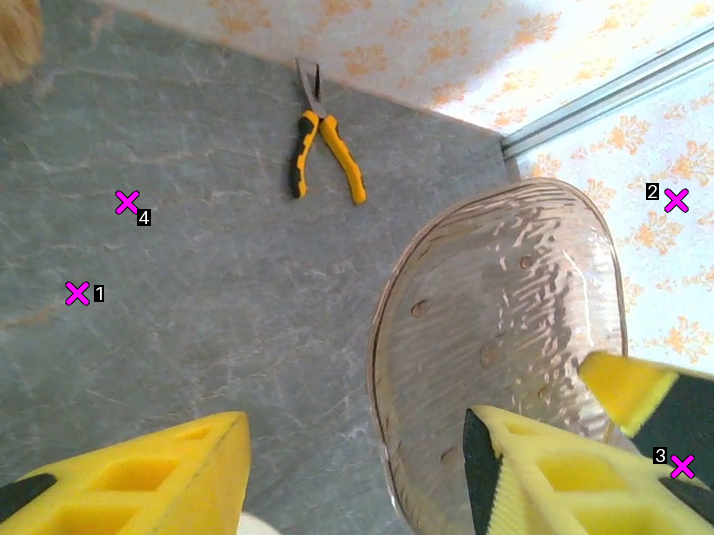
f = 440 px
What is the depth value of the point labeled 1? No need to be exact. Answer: 292 mm from the camera.
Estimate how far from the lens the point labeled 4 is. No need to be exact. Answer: Around 325 mm.
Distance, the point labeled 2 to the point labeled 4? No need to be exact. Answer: 633 mm
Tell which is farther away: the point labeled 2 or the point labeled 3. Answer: The point labeled 2 is deeper.
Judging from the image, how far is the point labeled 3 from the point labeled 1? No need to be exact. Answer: Around 345 mm.
